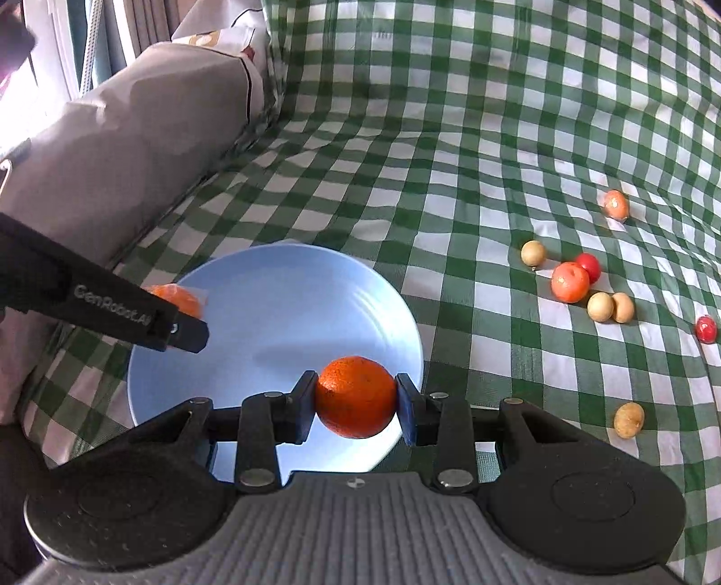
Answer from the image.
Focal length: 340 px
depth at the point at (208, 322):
24 centimeters
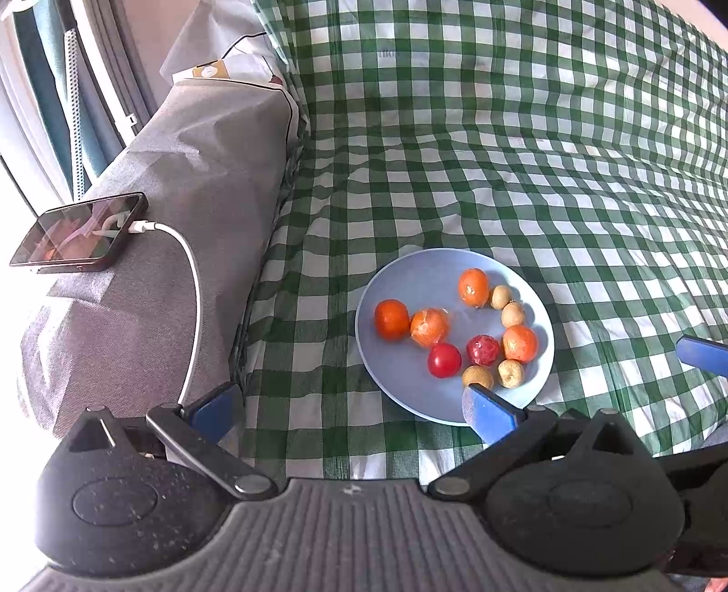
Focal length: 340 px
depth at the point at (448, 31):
44 centimeters
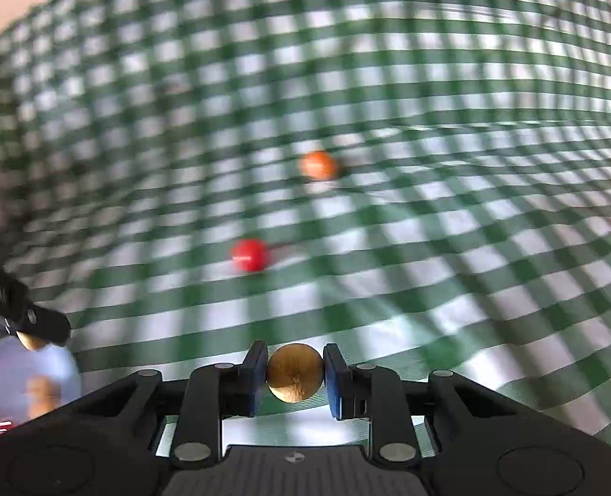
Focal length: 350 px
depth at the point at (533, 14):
45 centimeters
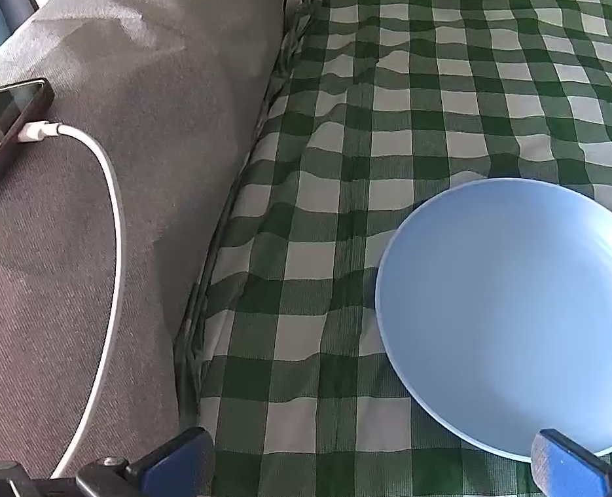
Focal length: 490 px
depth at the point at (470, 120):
39 centimeters
